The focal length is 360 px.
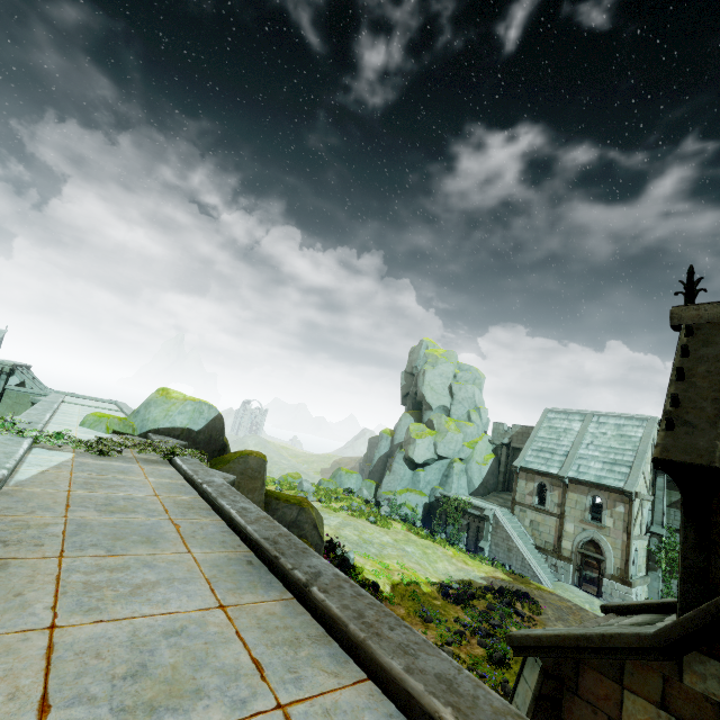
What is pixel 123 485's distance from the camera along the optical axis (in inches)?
266

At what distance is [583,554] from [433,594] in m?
14.0

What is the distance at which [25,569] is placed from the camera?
3391 mm

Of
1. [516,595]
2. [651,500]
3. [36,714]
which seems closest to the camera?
[36,714]

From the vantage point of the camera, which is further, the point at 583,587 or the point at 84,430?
the point at 583,587

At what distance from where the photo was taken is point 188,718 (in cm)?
221

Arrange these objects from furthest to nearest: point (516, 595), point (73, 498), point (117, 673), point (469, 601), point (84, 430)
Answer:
point (516, 595)
point (469, 601)
point (84, 430)
point (73, 498)
point (117, 673)

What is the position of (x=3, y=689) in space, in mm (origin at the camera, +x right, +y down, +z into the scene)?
(-2115, 1955, 2139)

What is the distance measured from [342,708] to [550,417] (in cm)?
3611

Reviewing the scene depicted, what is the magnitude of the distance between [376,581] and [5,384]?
2297cm

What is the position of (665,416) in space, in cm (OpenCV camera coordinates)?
(508, 94, 598)

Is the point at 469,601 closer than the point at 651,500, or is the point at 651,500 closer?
the point at 469,601

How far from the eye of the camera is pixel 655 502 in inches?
1065

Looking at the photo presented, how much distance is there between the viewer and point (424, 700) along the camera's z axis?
247 cm

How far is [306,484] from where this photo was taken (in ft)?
108

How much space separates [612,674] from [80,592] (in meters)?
6.72

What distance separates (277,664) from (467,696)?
1.45 meters

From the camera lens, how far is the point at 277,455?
252 ft

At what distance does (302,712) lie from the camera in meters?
2.43

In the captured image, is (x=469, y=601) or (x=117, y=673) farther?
(x=469, y=601)

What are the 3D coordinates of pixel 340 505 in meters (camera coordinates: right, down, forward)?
(-1.68, 12.44, 30.73)

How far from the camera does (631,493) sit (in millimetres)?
24344

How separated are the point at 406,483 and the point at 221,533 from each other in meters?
33.4
